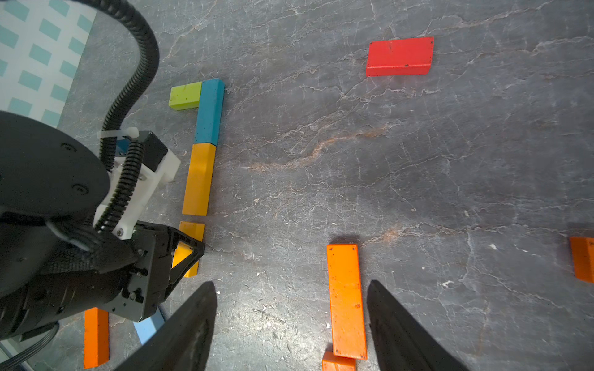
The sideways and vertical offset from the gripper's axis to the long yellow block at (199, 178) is 0.126 meters to the left and 0.034 meters down.
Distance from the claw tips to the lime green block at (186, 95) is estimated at 0.317 meters.
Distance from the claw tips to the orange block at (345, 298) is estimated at 0.121 meters.
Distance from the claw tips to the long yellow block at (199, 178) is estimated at 0.226 meters.
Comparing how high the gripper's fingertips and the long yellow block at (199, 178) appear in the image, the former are lower.
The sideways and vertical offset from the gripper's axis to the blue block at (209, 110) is 0.117 meters to the left and 0.039 meters up.
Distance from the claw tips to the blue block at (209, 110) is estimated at 0.266 meters.
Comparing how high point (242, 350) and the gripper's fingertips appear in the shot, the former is lower.
